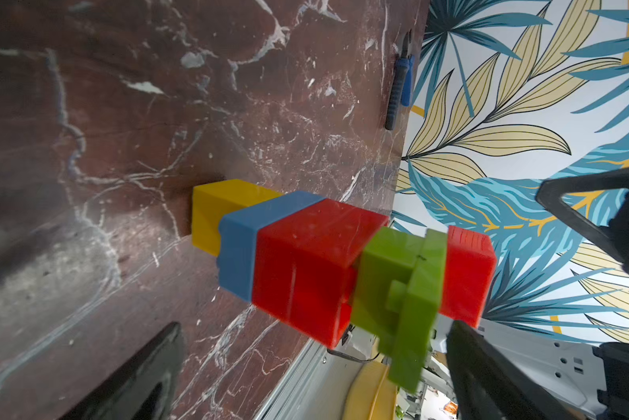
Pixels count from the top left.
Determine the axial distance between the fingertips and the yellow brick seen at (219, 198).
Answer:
0.056 meters
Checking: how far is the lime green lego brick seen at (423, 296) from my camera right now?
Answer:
0.080 meters
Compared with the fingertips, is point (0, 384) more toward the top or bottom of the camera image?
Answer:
Bottom
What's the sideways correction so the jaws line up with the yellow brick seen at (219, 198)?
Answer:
0.050 meters to the left
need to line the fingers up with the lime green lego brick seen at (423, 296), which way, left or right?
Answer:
Right
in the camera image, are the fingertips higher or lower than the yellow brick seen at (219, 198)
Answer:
Lower
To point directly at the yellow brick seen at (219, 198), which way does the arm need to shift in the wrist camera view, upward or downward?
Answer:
Up
